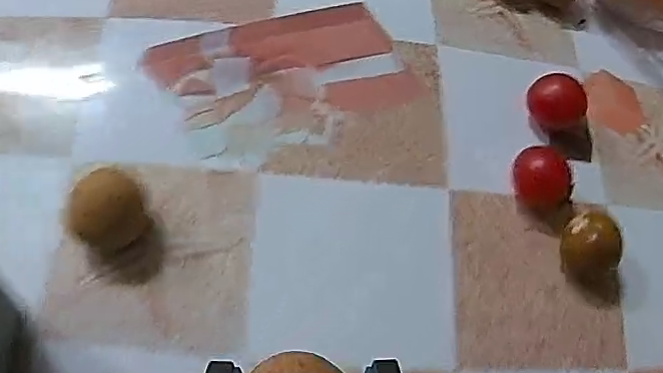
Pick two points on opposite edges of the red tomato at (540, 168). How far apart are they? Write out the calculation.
Actual span: about 2.2 cm
Edge pixels: (537, 146), (547, 209)
Span in the image = sqrt((547 - 537)^2 + (209 - 146)^2) = 64 px
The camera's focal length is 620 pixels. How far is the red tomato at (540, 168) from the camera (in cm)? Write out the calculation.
Depth = focal length * actual span / span in the image = 620 * 2.2 / 64 = 21.3 cm
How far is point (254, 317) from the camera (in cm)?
19.0
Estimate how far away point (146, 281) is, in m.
0.19
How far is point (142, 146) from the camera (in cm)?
21.0
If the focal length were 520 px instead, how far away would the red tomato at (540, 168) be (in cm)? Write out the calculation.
Depth = focal length * actual span / span in the image = 520 * 2.2 / 64 = 17.9 cm
